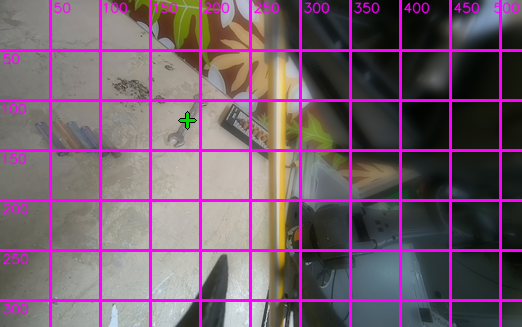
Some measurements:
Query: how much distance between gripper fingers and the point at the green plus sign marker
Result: ~13.2in
